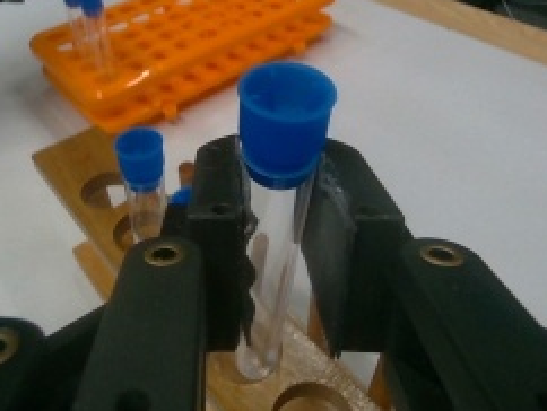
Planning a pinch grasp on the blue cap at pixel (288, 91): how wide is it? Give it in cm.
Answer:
1.3 cm
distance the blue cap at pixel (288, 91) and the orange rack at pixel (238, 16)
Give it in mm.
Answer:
343 mm
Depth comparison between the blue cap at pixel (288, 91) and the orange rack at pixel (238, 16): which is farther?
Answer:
the orange rack
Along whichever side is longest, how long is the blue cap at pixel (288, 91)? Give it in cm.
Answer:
2.0 cm
